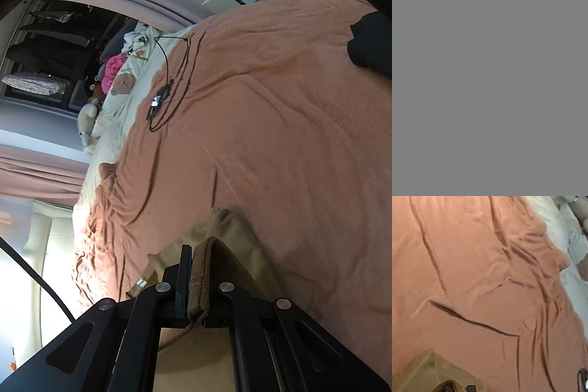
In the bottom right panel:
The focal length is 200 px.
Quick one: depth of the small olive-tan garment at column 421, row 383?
Somewhere near 6.8 inches.
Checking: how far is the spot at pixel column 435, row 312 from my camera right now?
Approximately 9.7 inches.
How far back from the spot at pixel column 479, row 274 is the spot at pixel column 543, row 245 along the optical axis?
I'd say 13.4 inches.
